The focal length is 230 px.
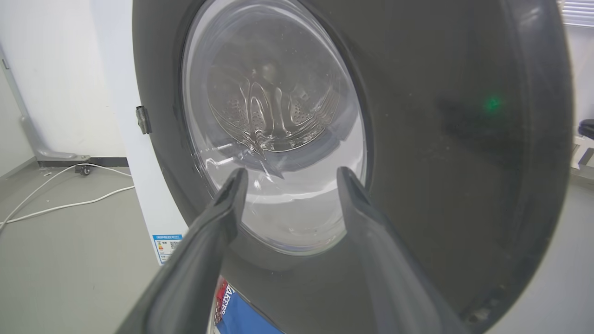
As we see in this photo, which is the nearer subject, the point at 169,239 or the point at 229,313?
the point at 229,313

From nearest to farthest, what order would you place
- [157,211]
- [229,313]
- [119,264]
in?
1. [229,313]
2. [157,211]
3. [119,264]

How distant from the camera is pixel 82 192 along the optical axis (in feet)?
2.842

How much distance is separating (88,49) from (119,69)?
26.87 inches

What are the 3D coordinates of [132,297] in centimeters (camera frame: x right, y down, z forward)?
(-40.5, 34.1, 54.9)

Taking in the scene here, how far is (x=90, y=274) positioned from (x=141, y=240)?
14.4cm

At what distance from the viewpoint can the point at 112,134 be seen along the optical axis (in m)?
0.964

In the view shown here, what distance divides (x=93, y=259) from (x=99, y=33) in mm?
626

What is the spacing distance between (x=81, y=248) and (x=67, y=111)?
0.594 metres

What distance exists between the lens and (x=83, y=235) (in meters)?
0.695

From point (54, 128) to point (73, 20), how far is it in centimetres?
45.8

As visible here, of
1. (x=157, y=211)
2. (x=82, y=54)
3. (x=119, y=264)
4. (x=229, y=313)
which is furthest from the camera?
(x=82, y=54)

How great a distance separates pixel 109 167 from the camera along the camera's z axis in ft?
3.385

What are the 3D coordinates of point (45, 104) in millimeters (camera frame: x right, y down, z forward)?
(-998, -228, 860)

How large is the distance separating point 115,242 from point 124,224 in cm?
8.0

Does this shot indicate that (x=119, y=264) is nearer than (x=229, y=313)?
No

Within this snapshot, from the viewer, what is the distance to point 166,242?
1.827 ft

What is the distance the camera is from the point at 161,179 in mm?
468

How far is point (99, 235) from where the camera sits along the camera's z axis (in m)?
0.699

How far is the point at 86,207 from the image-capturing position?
80.0 cm

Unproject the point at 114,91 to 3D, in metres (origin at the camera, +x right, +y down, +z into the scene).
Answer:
(-0.306, -0.118, 0.378)

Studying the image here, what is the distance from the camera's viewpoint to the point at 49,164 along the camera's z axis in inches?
37.87
